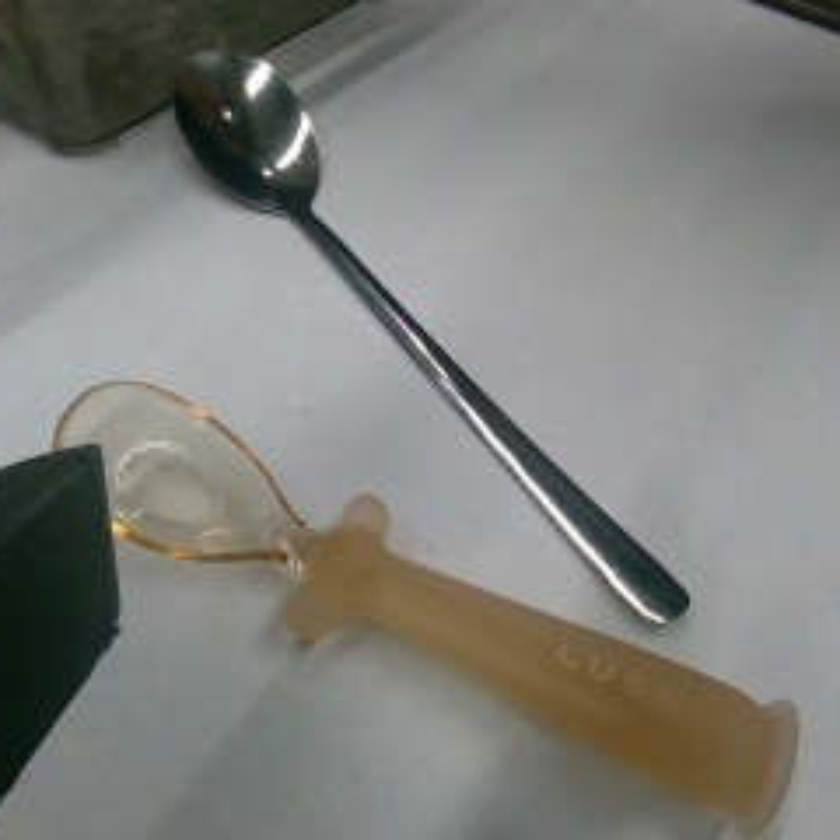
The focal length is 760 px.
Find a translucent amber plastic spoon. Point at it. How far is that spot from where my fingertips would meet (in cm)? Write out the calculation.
Where the fingertips would meet: pixel (482, 463), depth ≈ 11.2 cm
Translucent amber plastic spoon: pixel (197, 502), depth ≈ 14.4 cm
Forward = object depth - fingertip depth = 14.4 - 11.2 = 3.2 cm
Right of the fingertips ≈ -5.1 cm
Down from the fingertips ≈ 0.9 cm
Distance = √(forward² + right² + down²) = √(3.2² + (-5.1)² + 0.9²) = 6.1 cm
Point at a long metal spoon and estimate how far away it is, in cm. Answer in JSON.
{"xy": [246, 124], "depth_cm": 19.6}
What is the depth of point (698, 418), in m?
0.170
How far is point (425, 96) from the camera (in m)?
0.243
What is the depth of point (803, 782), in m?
0.123
